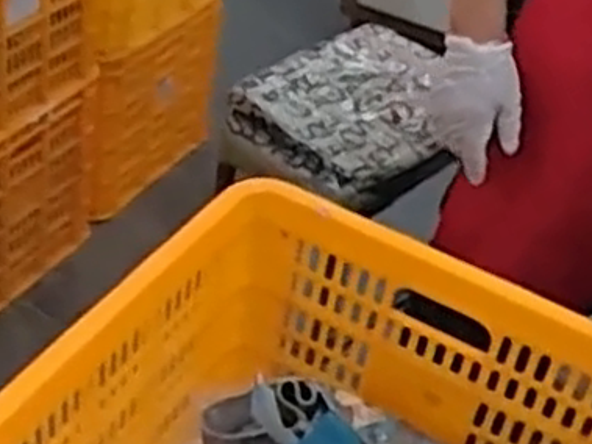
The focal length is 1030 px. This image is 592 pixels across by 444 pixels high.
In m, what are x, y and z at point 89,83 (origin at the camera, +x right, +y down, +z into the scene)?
(-0.360, -0.240, 1.758)

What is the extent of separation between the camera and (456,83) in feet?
3.613

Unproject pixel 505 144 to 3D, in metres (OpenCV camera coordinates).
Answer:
(0.217, -0.082, 1.110)

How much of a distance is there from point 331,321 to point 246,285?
0.090m

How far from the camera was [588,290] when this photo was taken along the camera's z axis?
1.366m

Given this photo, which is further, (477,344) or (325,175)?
(325,175)

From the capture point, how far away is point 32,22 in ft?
5.036

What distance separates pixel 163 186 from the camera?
210.3 cm

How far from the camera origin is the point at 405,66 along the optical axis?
61.90 inches

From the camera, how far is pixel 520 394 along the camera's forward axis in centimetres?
94.3

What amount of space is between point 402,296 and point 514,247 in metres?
0.341

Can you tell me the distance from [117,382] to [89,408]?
0.035 m

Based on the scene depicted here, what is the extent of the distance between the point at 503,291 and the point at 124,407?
1.115ft

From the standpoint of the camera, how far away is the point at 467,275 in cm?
91.0

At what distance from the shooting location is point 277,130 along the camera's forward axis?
141.2 centimetres

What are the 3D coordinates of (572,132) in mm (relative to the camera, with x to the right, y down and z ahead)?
(293, -98, 1140)

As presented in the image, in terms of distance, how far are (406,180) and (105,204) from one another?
2.608ft

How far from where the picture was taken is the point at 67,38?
1.633m

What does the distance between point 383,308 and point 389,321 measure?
14 millimetres

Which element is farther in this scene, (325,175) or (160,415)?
(325,175)
